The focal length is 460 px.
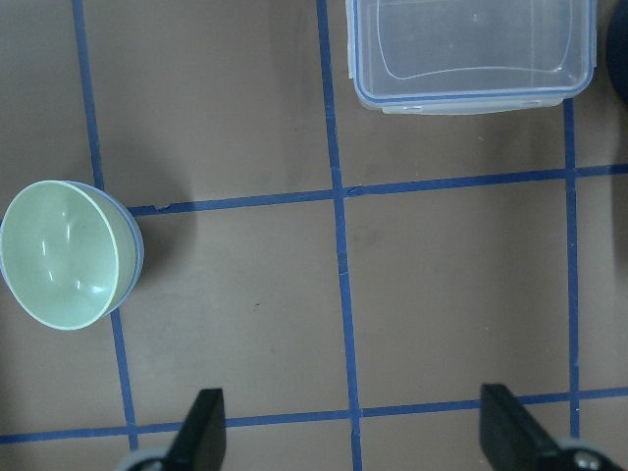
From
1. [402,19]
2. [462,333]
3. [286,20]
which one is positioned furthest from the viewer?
[462,333]

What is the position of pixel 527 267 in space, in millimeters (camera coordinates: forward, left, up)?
(475, -220, -33)

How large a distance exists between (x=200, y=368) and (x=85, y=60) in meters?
0.342

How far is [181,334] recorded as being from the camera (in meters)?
0.493

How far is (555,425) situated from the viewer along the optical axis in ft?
1.623

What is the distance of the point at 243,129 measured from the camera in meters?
0.467

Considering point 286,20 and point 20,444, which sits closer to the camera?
point 286,20

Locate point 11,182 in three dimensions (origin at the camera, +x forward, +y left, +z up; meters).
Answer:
(0.480, 0.322, 0.057)

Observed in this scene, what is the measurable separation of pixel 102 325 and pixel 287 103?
1.013ft

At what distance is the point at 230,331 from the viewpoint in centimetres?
49.1

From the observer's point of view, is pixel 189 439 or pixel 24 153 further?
pixel 24 153

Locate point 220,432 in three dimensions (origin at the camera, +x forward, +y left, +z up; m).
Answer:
(0.141, 0.030, -0.061)

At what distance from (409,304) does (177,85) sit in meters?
0.329

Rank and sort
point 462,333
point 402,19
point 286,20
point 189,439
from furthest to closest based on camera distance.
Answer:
point 462,333
point 286,20
point 402,19
point 189,439

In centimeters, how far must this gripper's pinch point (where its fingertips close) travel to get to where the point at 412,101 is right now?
29.2

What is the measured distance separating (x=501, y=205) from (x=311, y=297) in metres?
0.219

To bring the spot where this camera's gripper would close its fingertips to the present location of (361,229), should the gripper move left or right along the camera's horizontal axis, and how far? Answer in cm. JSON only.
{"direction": "right", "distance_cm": 3.6}

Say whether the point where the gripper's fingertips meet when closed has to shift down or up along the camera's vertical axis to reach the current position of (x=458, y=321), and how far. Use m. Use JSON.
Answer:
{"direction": "down", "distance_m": 0.033}

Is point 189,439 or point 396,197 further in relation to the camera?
point 396,197

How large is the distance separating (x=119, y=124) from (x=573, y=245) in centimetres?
48.6

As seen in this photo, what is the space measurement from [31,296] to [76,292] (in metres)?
0.039

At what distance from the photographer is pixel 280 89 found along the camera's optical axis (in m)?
0.462

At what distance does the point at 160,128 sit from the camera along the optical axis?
0.469 m

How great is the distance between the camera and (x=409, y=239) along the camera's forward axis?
474mm

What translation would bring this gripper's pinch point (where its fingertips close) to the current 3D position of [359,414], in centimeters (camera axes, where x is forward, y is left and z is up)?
(33.8, -3.6, -13.8)

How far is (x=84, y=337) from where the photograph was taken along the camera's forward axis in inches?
19.54

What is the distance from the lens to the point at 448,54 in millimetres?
382
